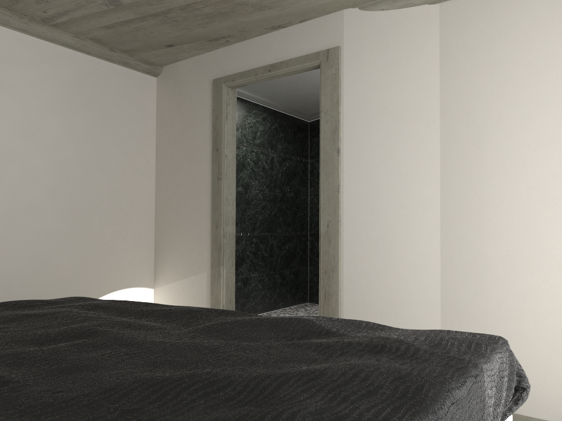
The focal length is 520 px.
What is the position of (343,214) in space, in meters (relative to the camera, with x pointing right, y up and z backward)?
(0.47, -0.03, -3.84)

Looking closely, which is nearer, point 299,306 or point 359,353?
point 359,353

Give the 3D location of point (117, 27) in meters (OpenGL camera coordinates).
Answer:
(-1.32, 1.51, -4.49)

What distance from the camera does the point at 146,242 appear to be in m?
5.44

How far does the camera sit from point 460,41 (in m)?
3.35

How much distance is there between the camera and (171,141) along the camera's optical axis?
5.38 metres

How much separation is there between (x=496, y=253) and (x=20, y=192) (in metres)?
3.66

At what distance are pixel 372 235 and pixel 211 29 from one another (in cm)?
221

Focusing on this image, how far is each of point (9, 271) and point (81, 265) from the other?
0.61m

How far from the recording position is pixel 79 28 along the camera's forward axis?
15.0ft

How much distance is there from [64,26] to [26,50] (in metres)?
0.35

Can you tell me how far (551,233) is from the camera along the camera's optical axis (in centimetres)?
290

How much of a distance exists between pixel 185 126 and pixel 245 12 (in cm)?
151

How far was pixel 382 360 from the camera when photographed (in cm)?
133

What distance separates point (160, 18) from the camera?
426 centimetres

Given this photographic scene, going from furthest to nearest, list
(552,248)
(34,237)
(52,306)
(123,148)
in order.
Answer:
(123,148), (34,237), (552,248), (52,306)

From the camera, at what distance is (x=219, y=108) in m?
4.85

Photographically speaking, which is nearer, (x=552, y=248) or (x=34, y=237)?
(x=552, y=248)

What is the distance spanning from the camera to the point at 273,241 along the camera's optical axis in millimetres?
7257

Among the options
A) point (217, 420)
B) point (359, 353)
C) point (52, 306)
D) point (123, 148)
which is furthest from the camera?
point (123, 148)

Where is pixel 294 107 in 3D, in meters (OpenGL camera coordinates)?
(0.20, 1.44, -7.28)

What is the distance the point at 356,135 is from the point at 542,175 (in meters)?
1.36

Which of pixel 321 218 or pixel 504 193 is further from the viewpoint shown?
pixel 321 218
